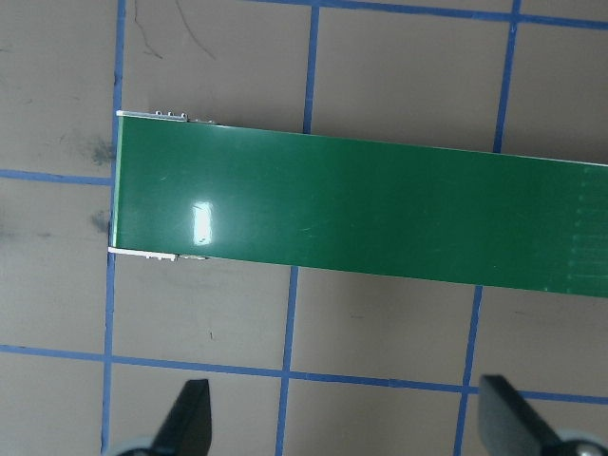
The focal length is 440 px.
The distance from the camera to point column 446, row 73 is 54 cm.
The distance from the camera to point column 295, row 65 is 54 cm.
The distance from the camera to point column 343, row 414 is 59 cm.
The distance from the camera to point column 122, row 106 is 55 cm.
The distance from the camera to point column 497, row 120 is 55 cm.
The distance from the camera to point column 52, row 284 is 58 cm.
